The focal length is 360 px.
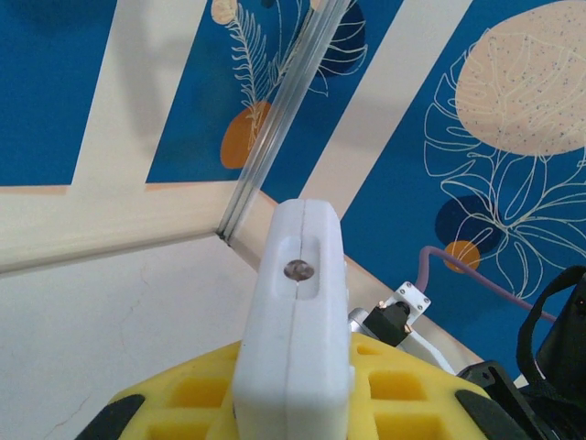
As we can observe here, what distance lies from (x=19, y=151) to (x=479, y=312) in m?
0.74

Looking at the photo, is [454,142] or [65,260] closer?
[65,260]

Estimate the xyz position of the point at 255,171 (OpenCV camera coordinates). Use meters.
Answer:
(-0.088, -0.109, 0.825)

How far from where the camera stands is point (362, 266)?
2.424 ft

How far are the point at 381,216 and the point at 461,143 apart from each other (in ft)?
0.64

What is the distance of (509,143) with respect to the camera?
588 millimetres

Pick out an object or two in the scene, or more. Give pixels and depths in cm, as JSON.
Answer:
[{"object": "remote", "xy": [295, 312], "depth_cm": 5.7}]

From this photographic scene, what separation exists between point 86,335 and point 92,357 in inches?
1.41

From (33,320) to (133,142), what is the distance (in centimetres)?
27.8

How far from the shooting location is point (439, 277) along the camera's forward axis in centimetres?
66.4

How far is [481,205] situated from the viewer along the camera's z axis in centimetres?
61.8

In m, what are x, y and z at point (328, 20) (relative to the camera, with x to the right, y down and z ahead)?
(0.068, -0.392, 0.705)

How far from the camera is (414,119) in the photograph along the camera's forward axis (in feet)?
2.17

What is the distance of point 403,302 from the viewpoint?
21.8 centimetres

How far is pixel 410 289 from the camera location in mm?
225

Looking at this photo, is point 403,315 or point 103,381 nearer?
point 403,315

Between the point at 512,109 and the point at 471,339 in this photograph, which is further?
the point at 471,339

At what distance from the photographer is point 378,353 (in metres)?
0.08
